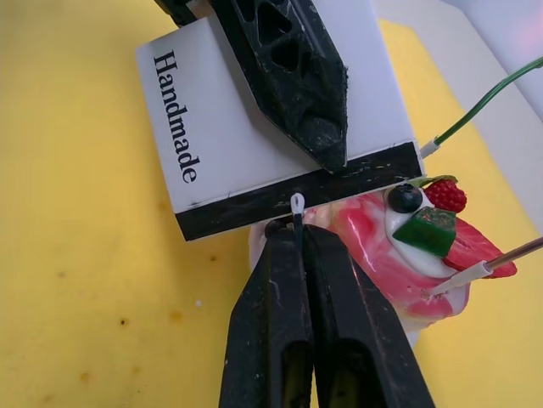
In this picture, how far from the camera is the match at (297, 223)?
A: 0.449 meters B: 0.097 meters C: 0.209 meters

B: 0.097 meters

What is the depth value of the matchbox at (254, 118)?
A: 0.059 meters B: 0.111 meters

B: 0.111 meters

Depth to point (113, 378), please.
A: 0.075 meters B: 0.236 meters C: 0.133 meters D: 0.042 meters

C: 0.133 meters

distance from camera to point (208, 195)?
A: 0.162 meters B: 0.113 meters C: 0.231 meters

B: 0.113 meters

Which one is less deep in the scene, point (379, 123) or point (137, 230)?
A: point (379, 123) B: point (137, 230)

A: point (379, 123)

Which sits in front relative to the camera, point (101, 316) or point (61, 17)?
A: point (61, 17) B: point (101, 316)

B: point (101, 316)

